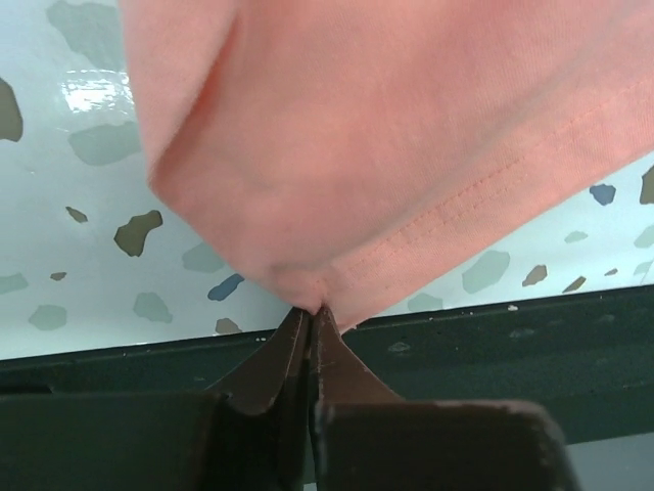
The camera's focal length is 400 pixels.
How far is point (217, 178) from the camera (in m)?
0.114
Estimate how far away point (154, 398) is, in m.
0.034
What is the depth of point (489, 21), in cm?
9.9
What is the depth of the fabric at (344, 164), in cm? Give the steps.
True size ≈ 14.4 cm
Edge pixels: (149, 164), (625, 164)
Size in the image = 625 − 149 = 476 px
Distance from the camera = focal length × true size / size in the image = 400 × 14.4 / 476 = 12.1 cm
